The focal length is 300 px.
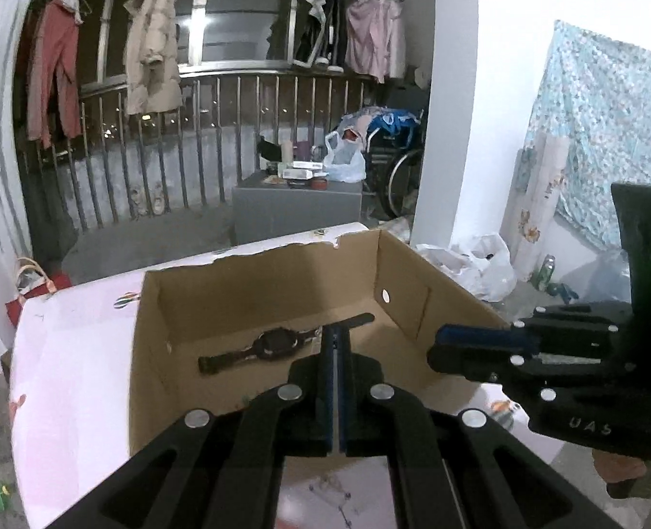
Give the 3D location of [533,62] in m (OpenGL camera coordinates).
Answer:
(1.115, 1.098, -1.012)

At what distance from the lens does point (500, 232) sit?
1486mm

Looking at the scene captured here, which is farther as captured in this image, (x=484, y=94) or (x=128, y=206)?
(x=128, y=206)

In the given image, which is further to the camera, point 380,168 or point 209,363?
point 380,168

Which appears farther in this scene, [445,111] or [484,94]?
[445,111]

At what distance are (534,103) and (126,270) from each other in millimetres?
2432

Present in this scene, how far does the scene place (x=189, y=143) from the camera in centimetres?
187.3

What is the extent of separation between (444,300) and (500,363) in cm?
18.3

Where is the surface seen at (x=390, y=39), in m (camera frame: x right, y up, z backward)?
(0.436, 1.558, -1.575)

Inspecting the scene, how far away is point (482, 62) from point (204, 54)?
1935 mm

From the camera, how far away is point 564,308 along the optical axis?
14.1 cm

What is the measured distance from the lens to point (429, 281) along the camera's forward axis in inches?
12.46

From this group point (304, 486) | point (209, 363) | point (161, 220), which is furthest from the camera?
point (161, 220)

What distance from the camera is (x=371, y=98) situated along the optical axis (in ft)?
7.303

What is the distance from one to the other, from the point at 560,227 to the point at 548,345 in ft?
5.194

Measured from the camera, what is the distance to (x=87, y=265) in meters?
1.347

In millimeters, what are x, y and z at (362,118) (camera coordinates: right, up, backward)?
(217, 883, -1629)

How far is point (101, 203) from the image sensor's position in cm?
171.2

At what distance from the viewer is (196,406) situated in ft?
0.862

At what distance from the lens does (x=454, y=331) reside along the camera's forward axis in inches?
5.94

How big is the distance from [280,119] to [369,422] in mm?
2336

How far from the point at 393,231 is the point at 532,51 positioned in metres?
1.368

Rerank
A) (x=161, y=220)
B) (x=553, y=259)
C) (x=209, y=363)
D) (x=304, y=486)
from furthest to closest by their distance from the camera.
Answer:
(x=161, y=220), (x=553, y=259), (x=209, y=363), (x=304, y=486)
